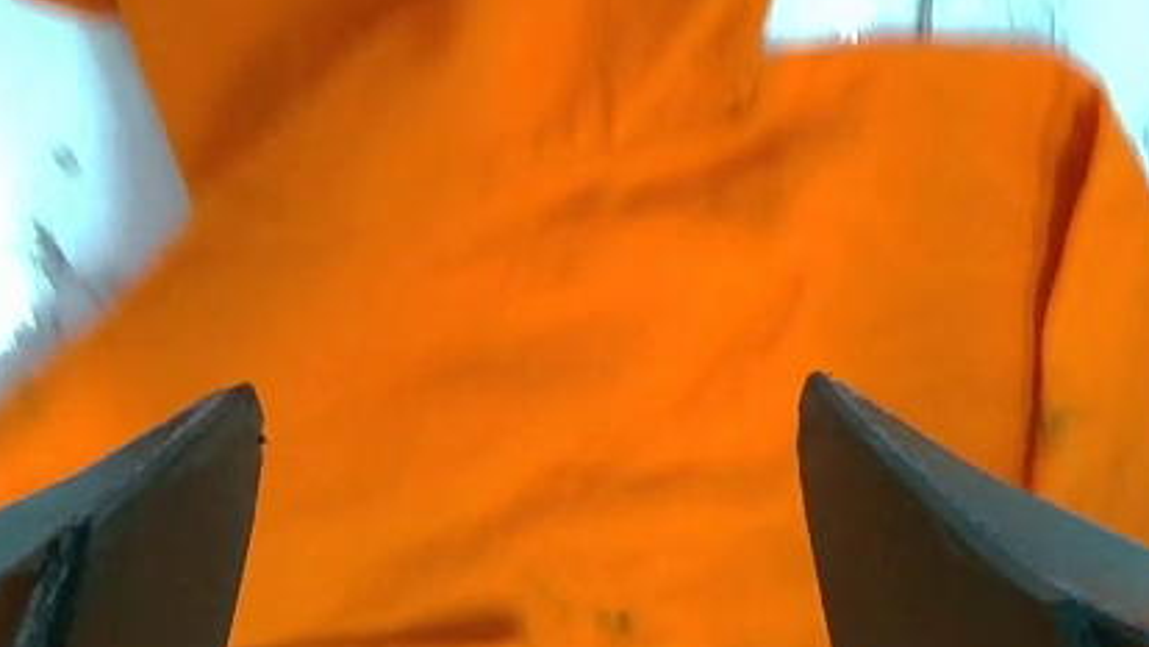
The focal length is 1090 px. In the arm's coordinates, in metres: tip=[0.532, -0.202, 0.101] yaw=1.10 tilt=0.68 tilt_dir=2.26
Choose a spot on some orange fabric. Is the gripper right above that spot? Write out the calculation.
Orange fabric: pixel (531, 245)
Where the gripper would land: (413, 269)
Gap right in the picture ≈ 0.025 m
Gap up in the picture ≈ 0.003 m
Picture right, in the arm's axes = (cos(yaw), sin(yaw)) = (cos(1.10), sin(1.10)) = (0.454, 0.891)
Picture up, in the arm's axes = (-sin(yaw), cos(yaw)) = (-0.891, 0.454)
Move = gap right · picture right + gap up · picture up = 0.025 · (0.454, 0.891) + 0.003 · (-0.891, 0.454) = (0.009, 0.024) m
Goal = tip + move = (0.532, -0.202) + (0.009, 0.024) = (0.541, -0.178) m
Distance to move = √(0.009² + 0.024²) = 0.026 m
Lined up (within 0.02 m)? 0.026 ≥ 0.02, so no
